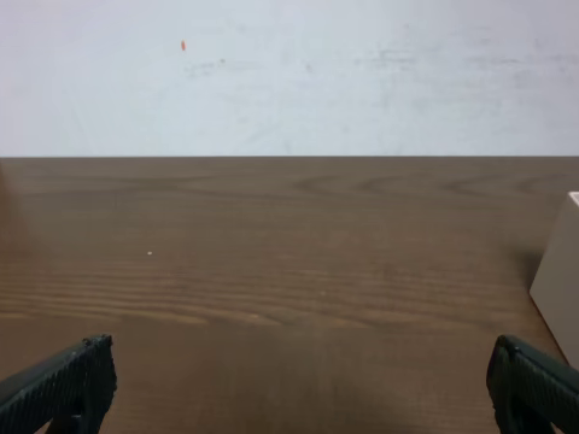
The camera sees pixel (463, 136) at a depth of 57.1 cm.
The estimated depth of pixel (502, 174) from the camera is 53.7 cm.
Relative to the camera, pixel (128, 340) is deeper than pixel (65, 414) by 23.3 cm.
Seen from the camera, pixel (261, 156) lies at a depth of 61.6 cm.
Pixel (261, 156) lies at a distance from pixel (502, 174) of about 35.1 cm.
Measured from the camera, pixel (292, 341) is 30.8 cm away.
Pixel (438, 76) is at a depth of 52.8 cm.
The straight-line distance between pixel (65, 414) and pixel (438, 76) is 56.3 cm.
